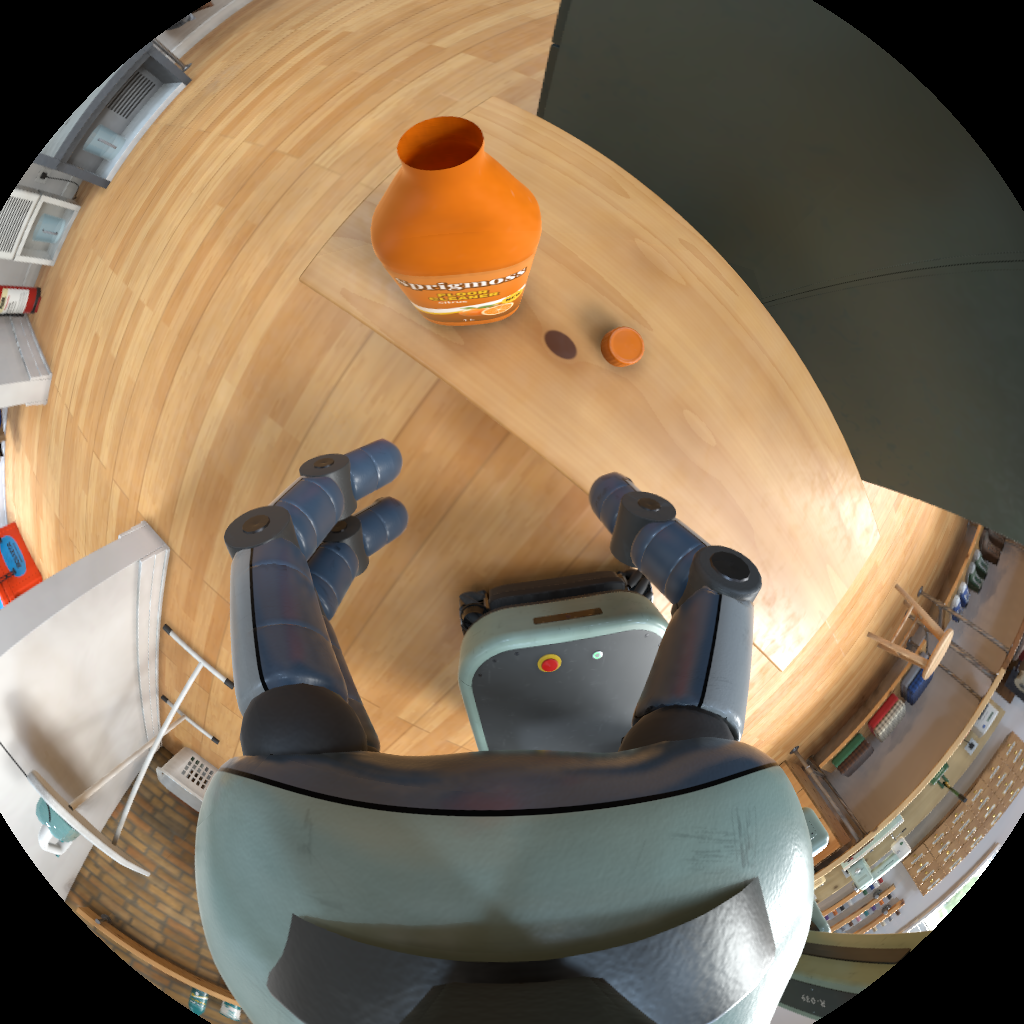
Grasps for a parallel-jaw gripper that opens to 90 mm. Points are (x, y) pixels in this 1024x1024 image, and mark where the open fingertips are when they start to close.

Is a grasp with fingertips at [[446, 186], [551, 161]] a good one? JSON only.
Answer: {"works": false, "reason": "slips"}

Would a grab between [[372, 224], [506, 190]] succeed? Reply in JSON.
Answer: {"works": false, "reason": "slips"}

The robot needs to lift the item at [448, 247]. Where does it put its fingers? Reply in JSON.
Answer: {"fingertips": [[448, 158], [551, 189]]}

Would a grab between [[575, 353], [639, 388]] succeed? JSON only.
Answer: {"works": false, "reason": "slips"}

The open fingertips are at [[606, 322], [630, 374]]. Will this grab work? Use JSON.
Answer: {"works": true}

